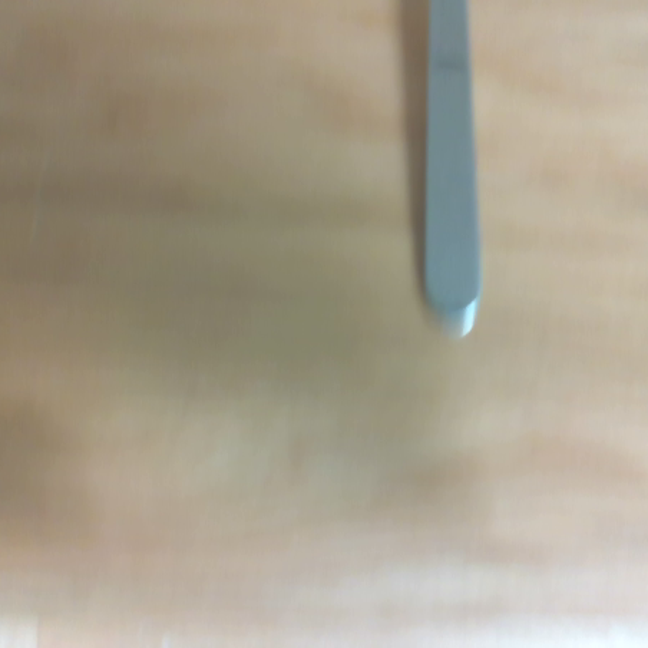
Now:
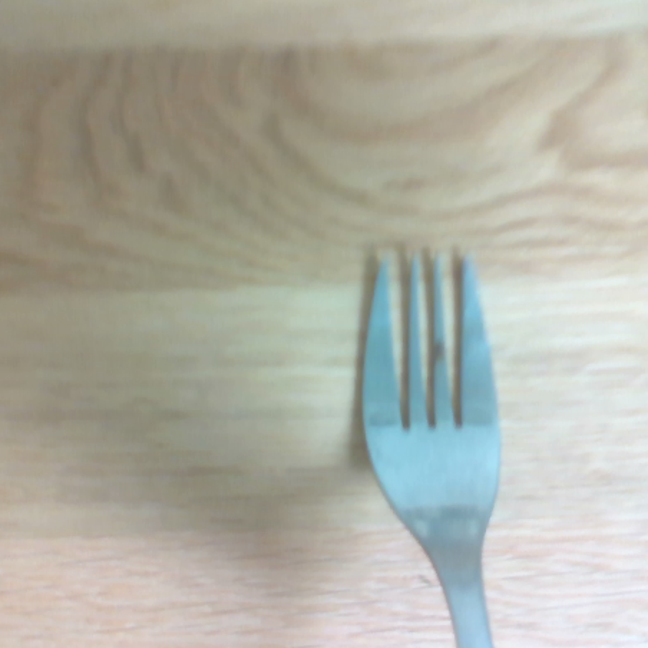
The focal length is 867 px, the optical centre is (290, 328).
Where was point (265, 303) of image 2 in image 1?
out of view
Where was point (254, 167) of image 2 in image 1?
out of view
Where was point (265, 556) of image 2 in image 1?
out of view
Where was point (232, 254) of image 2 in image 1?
out of view
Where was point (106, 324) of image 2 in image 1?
out of view
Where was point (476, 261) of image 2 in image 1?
out of view
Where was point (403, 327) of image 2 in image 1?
out of view
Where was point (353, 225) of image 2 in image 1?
out of view
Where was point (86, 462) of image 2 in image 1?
out of view
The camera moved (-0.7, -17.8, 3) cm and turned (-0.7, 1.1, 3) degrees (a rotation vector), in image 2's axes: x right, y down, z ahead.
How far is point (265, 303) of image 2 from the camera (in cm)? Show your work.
Same point in image 1: out of view, so can't triangulate
Estimated depth ≈ 18.4 cm
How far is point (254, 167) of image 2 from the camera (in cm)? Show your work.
Same point in image 1: out of view, so can't triangulate
Estimated depth ≈ 18.4 cm
